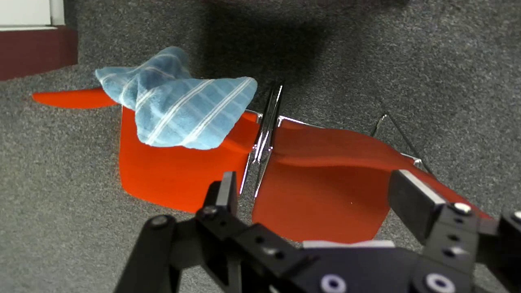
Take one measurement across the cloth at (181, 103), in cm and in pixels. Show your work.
Real size: about 29.5 cm
Edge pixels: (98, 69), (233, 125)
Apparent size = sqrt((233 - 98)^2 + (125 - 69)^2) = 146 px
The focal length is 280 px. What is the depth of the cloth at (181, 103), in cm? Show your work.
Distance = focal length * real size / apparent size = 280 * 29.5 / 146 = 56.6 cm
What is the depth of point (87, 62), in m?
1.301
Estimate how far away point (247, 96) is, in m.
0.653
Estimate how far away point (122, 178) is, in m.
0.991
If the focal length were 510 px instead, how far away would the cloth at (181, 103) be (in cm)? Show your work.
Distance = focal length * real size / apparent size = 510 * 29.5 / 146 = 103.0 cm
